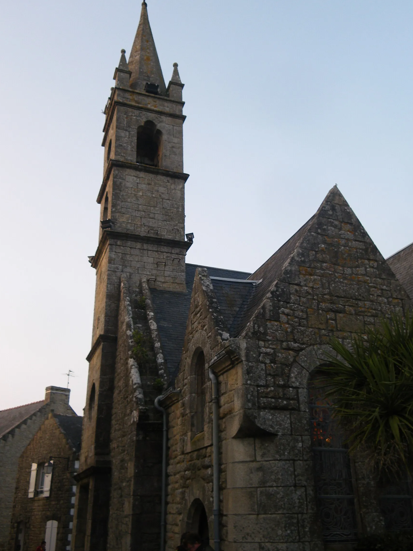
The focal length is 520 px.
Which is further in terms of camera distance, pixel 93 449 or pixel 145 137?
pixel 145 137

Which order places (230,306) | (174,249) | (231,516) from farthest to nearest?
(174,249), (230,306), (231,516)

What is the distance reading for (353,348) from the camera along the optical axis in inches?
235

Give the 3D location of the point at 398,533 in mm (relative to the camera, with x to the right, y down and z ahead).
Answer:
(2285, 3061, 6086)

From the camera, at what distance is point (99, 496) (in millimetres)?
11422

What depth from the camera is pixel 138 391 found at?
401 inches

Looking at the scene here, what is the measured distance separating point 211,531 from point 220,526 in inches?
10.6

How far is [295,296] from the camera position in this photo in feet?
22.8

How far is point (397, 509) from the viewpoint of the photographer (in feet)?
21.7

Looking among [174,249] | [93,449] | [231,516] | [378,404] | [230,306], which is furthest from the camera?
[174,249]

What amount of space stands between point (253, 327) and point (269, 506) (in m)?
2.07

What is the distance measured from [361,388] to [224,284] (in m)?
3.89

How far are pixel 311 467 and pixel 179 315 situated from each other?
281 inches

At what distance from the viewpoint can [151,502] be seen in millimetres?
9237

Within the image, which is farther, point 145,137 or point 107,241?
point 145,137

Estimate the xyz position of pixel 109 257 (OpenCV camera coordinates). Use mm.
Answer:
(-2605, -474, 14079)

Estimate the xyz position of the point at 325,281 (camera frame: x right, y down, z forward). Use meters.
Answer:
(1.66, 0.09, 7.22)

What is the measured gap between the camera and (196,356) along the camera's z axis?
808 cm

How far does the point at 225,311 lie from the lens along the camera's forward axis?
8.11 meters

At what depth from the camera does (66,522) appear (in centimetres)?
2022

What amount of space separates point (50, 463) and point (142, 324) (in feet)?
43.4

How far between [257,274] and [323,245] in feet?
12.1

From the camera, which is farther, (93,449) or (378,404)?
(93,449)
